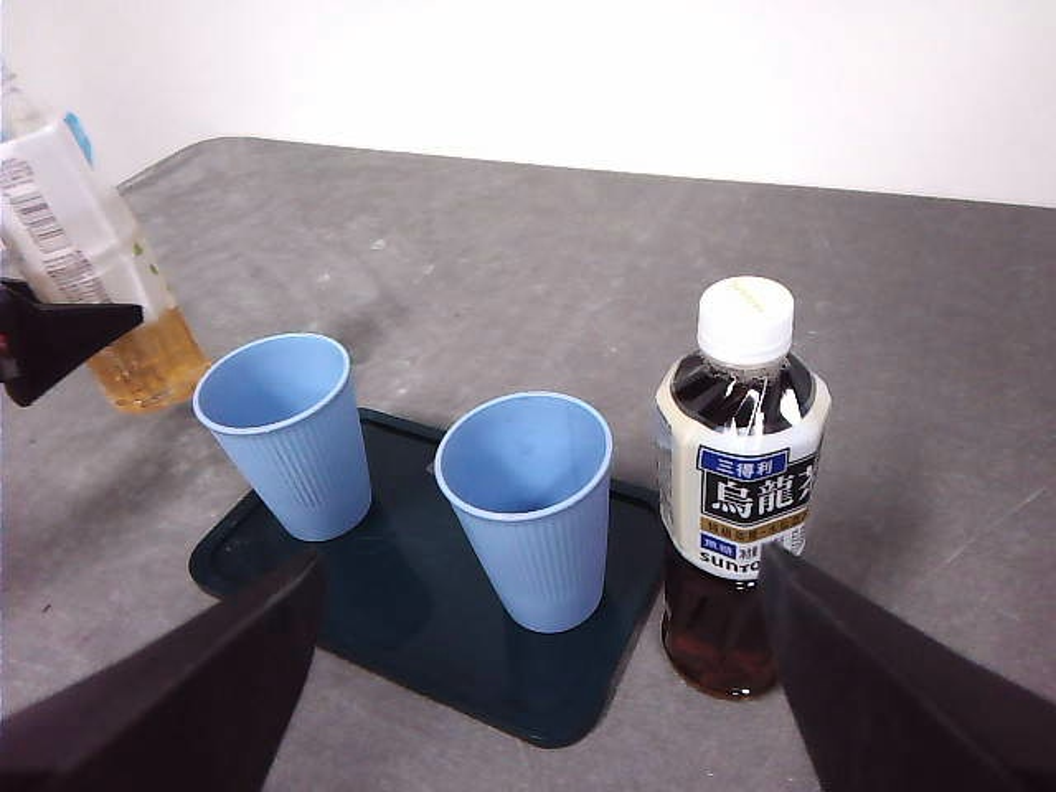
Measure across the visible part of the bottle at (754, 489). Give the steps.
Physical span ≈ 5.4 cm
Edges: (659, 472), (807, 499)
Span in the image = √((807 - 659)² + (499 - 472)²) = 150 px
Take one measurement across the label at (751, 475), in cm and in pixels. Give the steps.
Physical span ≈ 5.6 cm
Edges: (658, 469), (813, 480)
Span in the image = √((813 - 658)² + (480 - 469)²) = 155 px
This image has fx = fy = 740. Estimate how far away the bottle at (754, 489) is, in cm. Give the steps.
Depth = focal length · physical span / span in the image = 740 · 5.4 / 150 = 26.6 cm
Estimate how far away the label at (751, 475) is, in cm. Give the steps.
Depth = focal length · physical span / span in the image = 740 · 5.6 / 155 = 26.7 cm
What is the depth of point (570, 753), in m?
0.34
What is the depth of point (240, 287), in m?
0.70
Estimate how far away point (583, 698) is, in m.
0.36
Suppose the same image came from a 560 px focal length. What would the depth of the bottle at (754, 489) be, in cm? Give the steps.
Depth = focal length · physical span / span in the image = 560 · 5.4 / 150 = 20.2 cm
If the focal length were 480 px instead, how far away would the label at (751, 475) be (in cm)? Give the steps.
Depth = focal length · physical span / span in the image = 480 · 5.6 / 155 = 17.3 cm
